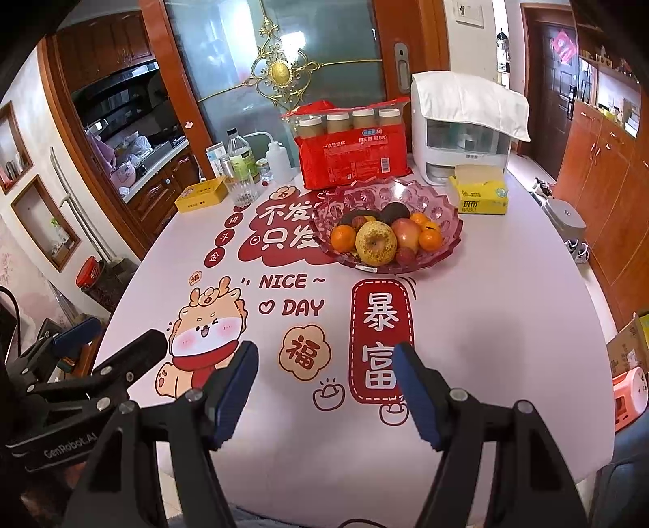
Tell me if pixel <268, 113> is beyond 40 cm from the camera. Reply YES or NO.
YES.

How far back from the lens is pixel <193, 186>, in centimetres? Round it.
73 cm.

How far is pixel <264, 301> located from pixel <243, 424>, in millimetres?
212 mm.

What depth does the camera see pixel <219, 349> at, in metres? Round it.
0.38 m.

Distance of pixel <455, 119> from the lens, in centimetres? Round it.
38 cm.

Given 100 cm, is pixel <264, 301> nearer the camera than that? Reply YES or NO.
YES.

